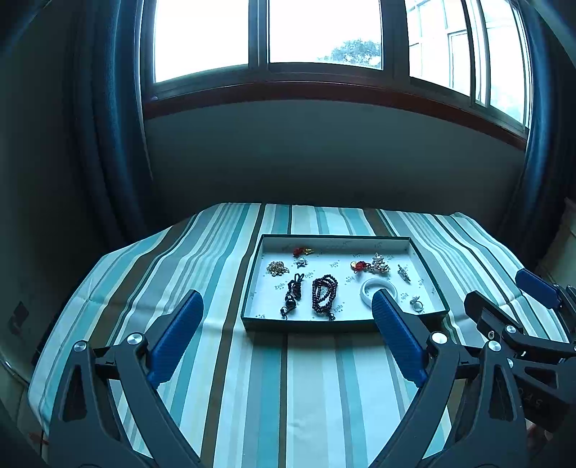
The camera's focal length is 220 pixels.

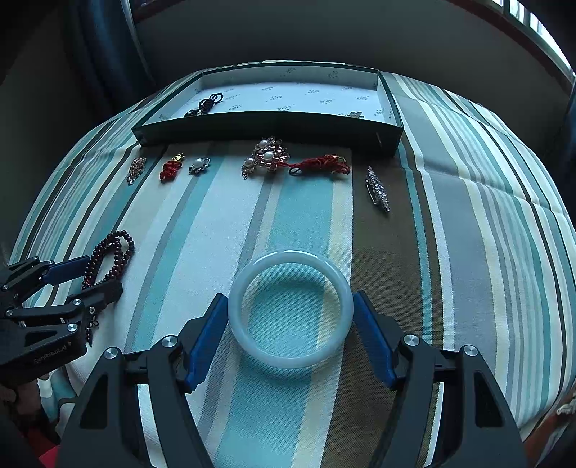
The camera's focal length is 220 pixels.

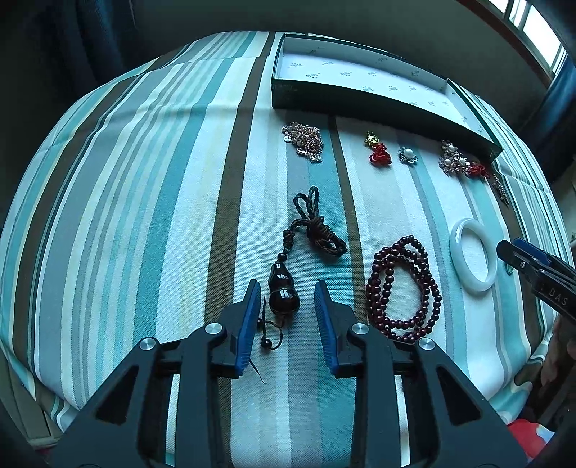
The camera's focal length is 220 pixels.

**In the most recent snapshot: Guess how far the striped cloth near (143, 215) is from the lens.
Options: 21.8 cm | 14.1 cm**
14.1 cm

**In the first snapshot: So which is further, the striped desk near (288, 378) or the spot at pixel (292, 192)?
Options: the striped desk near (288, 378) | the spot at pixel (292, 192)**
the spot at pixel (292, 192)

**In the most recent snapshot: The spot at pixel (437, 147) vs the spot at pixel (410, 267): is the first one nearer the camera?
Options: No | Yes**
No

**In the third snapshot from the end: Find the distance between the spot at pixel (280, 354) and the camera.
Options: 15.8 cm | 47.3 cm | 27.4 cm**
27.4 cm

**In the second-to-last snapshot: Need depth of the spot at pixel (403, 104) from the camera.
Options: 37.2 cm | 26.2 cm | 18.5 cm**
26.2 cm

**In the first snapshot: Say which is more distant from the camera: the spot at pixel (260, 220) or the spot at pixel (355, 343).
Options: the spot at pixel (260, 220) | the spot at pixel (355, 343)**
the spot at pixel (260, 220)

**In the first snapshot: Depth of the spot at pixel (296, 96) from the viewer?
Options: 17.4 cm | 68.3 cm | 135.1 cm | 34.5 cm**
68.3 cm

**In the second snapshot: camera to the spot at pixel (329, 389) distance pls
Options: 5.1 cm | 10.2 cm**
10.2 cm

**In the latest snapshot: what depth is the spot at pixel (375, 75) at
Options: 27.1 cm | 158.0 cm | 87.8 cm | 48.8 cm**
27.1 cm

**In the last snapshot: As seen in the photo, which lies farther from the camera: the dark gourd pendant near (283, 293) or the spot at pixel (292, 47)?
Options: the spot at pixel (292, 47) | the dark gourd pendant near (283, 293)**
the spot at pixel (292, 47)

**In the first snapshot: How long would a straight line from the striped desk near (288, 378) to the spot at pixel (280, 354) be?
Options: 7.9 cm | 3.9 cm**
3.9 cm

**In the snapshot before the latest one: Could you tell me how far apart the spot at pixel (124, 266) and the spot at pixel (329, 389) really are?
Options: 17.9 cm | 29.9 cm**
17.9 cm

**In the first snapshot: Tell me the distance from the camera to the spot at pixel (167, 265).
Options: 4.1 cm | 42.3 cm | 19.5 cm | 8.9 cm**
42.3 cm

